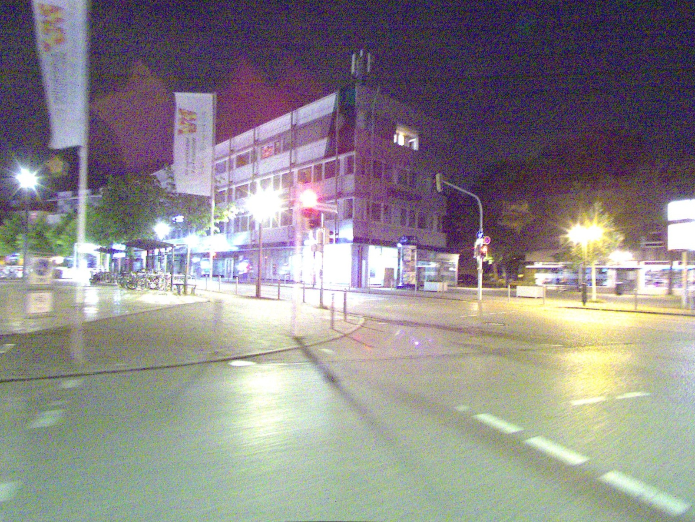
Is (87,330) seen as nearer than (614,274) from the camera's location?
Yes

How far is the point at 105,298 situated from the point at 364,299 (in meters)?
11.1

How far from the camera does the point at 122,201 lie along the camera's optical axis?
28256mm

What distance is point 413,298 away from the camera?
73.6 ft

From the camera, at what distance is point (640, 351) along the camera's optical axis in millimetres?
8764

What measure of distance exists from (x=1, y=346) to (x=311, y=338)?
5.54 meters

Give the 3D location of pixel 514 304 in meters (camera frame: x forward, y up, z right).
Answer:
(20.36, -1.95, 7.83)

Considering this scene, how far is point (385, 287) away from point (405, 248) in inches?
160

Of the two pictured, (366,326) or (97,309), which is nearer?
(366,326)

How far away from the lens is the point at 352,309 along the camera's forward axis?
16364mm

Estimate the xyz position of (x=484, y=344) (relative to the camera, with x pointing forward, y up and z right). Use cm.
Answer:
(916, -170, 290)

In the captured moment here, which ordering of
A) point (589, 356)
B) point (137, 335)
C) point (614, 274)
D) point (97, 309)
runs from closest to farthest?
point (589, 356), point (137, 335), point (97, 309), point (614, 274)

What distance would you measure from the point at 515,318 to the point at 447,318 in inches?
98.3

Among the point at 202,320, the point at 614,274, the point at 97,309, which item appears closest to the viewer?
the point at 202,320

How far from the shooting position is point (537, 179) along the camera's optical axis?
217 ft

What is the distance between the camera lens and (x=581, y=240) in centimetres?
2471

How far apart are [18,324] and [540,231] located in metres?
41.3

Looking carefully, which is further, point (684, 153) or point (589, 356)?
point (684, 153)

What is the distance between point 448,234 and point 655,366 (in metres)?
62.7

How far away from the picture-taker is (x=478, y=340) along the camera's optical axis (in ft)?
31.8

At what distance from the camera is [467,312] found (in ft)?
53.0

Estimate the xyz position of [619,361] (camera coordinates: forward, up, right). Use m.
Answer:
(7.58, -1.67, 4.72)

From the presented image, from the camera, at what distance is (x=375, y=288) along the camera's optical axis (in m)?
30.2
